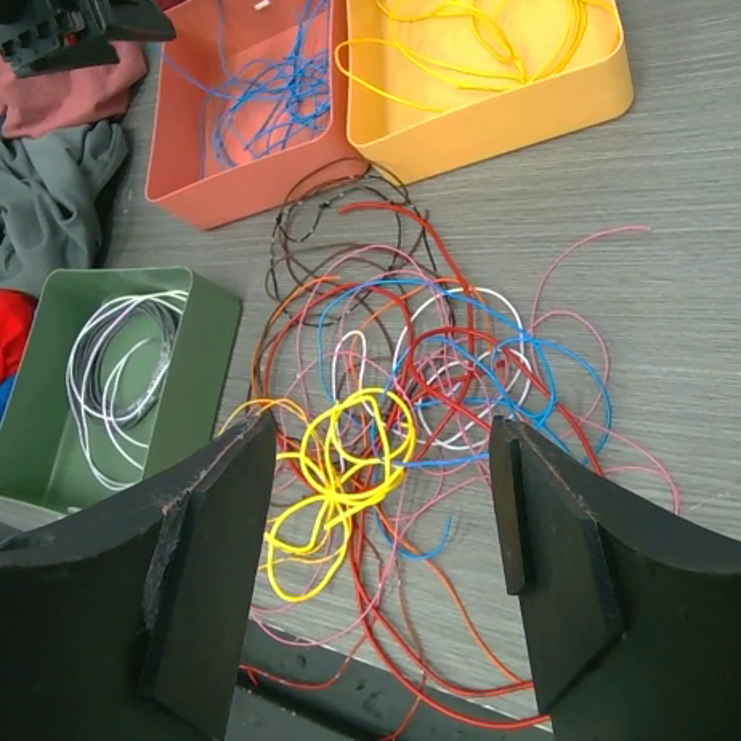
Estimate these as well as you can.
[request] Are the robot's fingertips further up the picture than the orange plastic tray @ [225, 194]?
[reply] no
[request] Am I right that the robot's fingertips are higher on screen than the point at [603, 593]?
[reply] yes
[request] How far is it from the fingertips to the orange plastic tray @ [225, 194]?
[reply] 0.400 m
